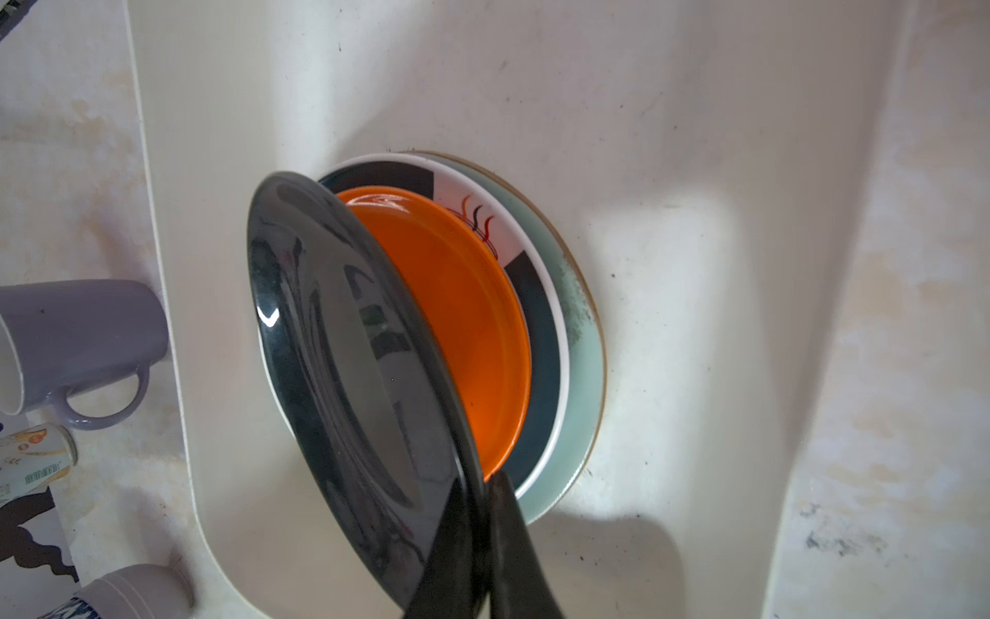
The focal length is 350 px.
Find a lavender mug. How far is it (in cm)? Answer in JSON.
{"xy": [84, 331], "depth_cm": 26.3}
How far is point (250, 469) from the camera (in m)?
0.215
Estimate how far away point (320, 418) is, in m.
0.162
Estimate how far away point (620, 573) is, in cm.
18.8
